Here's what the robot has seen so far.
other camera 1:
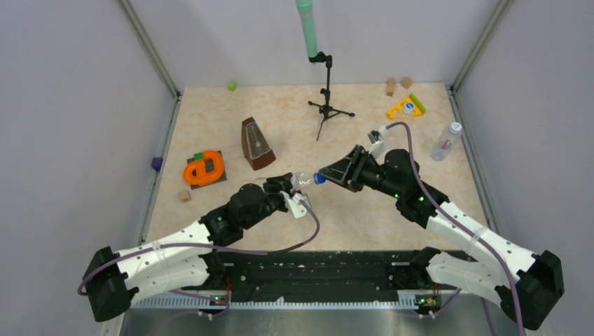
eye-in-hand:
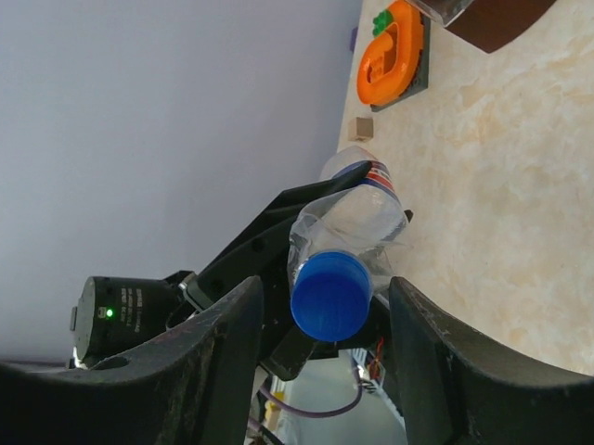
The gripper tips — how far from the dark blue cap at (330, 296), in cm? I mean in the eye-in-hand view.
0.6 cm.
